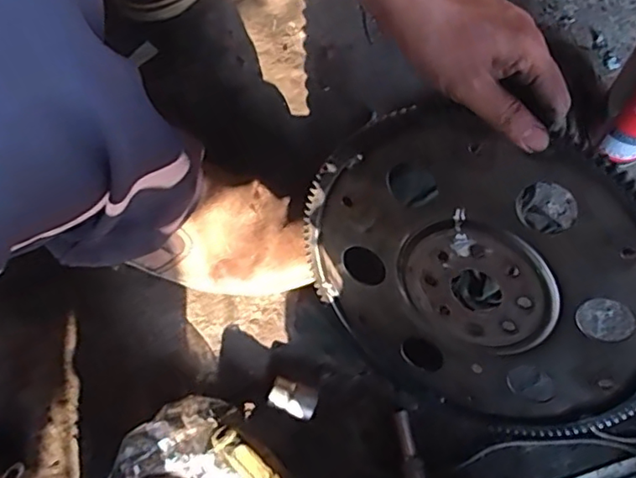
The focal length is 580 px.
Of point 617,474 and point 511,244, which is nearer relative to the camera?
point 511,244

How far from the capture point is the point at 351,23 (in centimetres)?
64.6

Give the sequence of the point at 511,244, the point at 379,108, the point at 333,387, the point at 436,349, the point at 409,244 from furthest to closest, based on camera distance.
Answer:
the point at 379,108, the point at 333,387, the point at 436,349, the point at 409,244, the point at 511,244

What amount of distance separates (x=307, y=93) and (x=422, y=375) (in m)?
0.32

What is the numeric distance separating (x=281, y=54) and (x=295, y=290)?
0.27 meters

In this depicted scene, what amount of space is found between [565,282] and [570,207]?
0.19 meters

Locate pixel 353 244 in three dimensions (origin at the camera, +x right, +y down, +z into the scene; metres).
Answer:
(0.032, 0.005, 0.477)

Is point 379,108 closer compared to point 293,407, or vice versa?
point 293,407

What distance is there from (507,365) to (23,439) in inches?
16.39

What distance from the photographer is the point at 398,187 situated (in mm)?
419

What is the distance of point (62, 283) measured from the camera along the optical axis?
0.59 meters

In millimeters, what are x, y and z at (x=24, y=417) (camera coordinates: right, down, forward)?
(-245, 152, 560)

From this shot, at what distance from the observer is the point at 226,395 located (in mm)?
554

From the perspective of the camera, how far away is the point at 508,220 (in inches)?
15.11

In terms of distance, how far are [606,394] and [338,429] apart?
24.4cm

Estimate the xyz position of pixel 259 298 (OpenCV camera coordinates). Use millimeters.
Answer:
(-51, 55, 565)

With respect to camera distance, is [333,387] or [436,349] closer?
[436,349]

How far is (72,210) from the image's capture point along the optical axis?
224mm

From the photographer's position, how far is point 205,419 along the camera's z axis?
1.747 ft

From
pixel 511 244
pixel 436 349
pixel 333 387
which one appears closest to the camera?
pixel 511 244

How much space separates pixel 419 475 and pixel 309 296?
188 millimetres

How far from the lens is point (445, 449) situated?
52.5 cm

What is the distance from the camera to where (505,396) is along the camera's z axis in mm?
476
